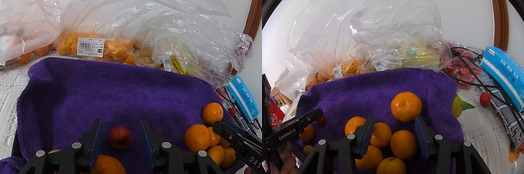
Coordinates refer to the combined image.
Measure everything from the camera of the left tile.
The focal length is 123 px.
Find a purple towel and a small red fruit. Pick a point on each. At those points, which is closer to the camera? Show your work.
Purple towel: pixel (103, 92), depth ≈ 18.1 cm
Small red fruit: pixel (119, 137), depth ≈ 11.8 cm
Compare the depths: 11.8 < 18.1
Closer to the camera: small red fruit
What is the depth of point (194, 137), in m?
0.133
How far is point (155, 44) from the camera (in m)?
0.213
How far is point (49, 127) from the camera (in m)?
0.118
